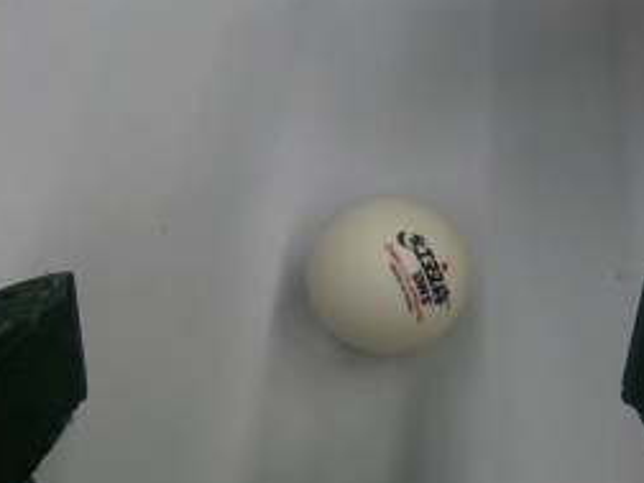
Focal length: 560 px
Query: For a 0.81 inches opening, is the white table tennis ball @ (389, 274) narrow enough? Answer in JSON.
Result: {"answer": false}
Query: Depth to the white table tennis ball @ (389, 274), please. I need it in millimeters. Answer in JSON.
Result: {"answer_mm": 118}
